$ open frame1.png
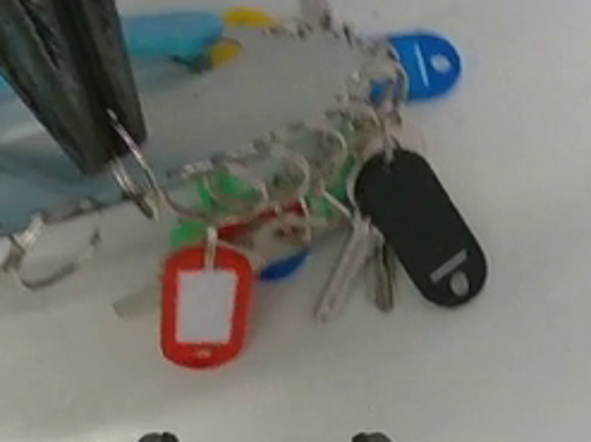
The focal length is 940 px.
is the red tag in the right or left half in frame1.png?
Left.
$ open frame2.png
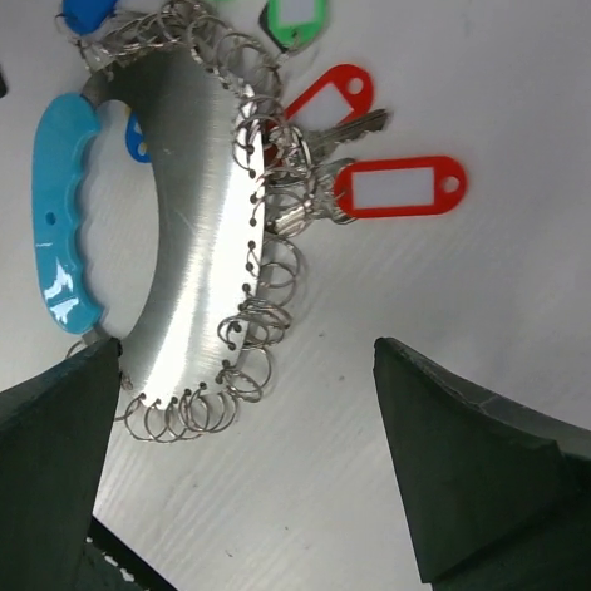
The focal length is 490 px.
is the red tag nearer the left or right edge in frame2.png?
Right.
